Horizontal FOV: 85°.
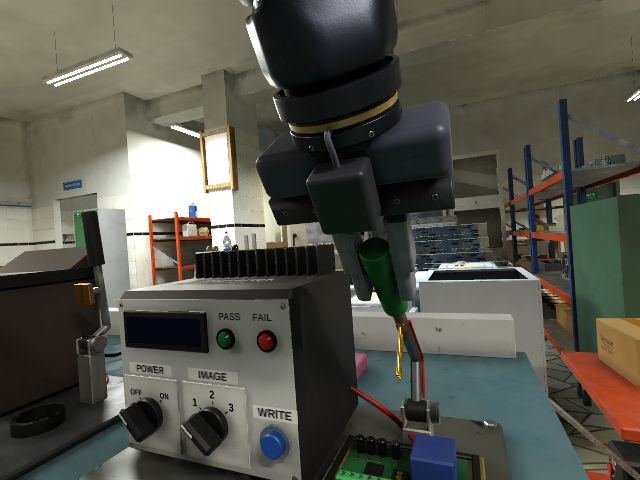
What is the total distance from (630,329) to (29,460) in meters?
1.605

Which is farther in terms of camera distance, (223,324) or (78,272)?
(78,272)

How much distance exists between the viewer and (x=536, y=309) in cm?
183.7

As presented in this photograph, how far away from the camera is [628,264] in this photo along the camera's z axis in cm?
144.0

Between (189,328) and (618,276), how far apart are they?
5.927 feet

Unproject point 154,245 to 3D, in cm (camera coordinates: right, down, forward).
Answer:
(-285.2, 9.5, 601.1)

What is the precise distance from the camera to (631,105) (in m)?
6.259

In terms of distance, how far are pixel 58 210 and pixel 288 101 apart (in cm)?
798.8

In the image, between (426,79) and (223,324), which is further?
(426,79)

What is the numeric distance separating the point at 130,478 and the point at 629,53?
797.9 cm

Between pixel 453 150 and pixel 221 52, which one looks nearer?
pixel 221 52

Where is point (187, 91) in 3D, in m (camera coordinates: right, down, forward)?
(-2.163, -2.424, 5.692)

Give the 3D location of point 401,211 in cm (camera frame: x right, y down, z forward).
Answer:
(4.7, -1.6, 20.1)

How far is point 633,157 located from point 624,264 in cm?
670.2

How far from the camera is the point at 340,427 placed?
38.4 centimetres

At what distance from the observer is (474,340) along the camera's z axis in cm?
63.2

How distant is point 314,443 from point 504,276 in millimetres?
2512

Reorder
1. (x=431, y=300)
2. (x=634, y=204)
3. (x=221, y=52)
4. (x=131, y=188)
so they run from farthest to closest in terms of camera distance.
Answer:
1. (x=131, y=188)
2. (x=221, y=52)
3. (x=431, y=300)
4. (x=634, y=204)

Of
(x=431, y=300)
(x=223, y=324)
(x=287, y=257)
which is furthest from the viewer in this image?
(x=431, y=300)

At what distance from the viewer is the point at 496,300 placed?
6.258 ft

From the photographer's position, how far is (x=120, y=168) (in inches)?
225.31

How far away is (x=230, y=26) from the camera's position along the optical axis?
4165 mm

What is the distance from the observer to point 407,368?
601 mm
